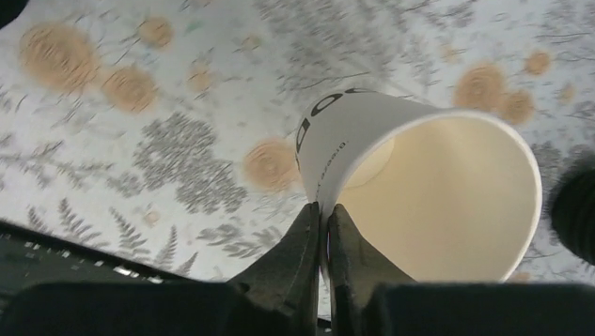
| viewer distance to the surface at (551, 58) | 31 centimetres. |
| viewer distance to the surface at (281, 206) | 32 centimetres. |
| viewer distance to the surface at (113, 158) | 28 centimetres. |
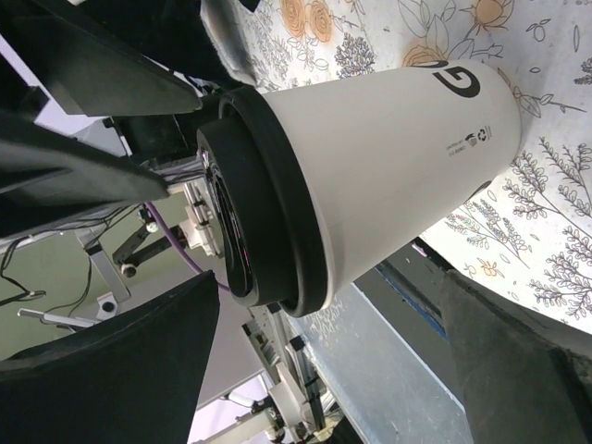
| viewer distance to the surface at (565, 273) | 18 centimetres. |
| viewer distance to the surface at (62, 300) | 101 centimetres. |
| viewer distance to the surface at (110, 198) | 17 centimetres. |
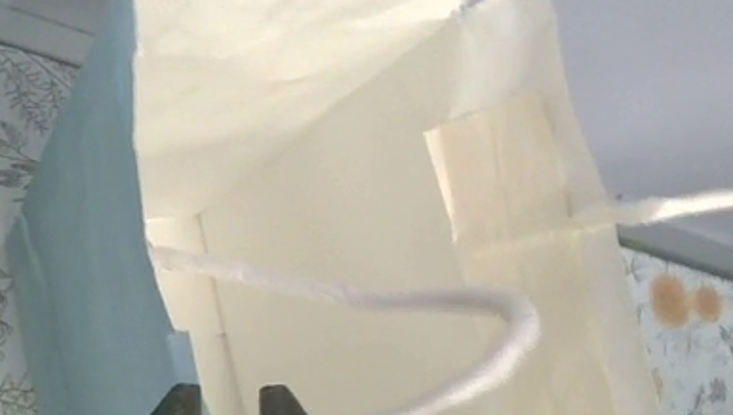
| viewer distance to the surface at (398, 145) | 28 centimetres. |
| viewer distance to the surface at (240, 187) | 37 centimetres. |
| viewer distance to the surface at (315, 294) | 33 centimetres. |
